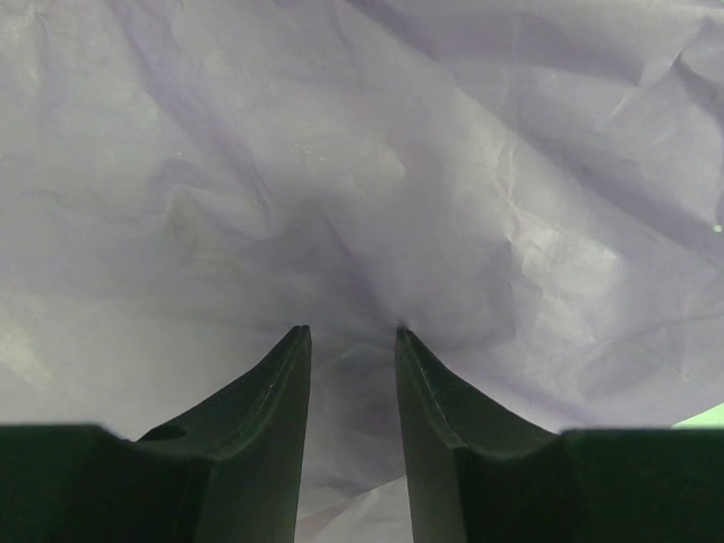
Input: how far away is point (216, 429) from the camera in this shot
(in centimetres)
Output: 7.4 cm
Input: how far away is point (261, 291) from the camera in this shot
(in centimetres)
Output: 15.3 cm
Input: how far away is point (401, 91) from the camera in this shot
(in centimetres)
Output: 11.6 cm
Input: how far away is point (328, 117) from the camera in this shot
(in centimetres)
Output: 12.3 cm
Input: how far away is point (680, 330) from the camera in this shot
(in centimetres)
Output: 11.9 cm
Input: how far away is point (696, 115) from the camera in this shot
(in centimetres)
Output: 10.2 cm
